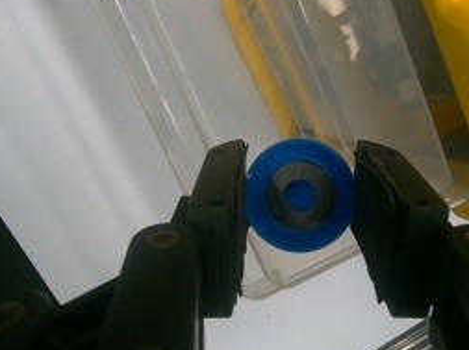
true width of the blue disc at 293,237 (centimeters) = 2.4
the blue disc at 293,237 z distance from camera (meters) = 0.089
